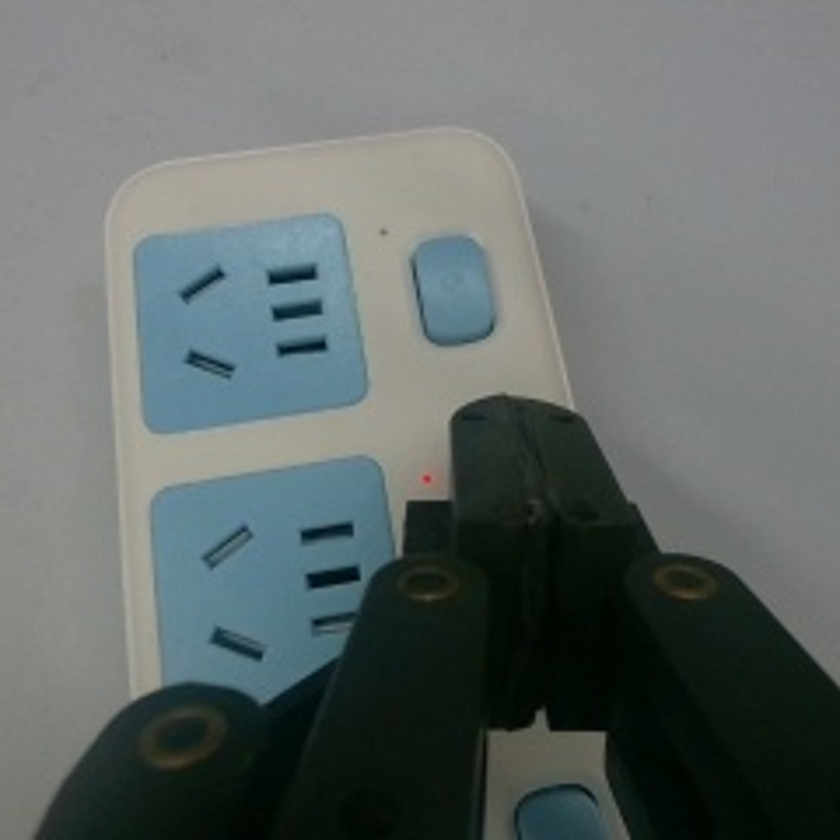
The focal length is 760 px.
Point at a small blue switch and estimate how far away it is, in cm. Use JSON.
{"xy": [453, 274], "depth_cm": 12.4}
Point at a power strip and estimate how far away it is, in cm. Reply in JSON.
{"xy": [327, 292], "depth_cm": 12.3}
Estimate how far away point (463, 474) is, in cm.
8.4
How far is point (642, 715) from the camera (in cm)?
6.9
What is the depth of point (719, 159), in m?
0.170
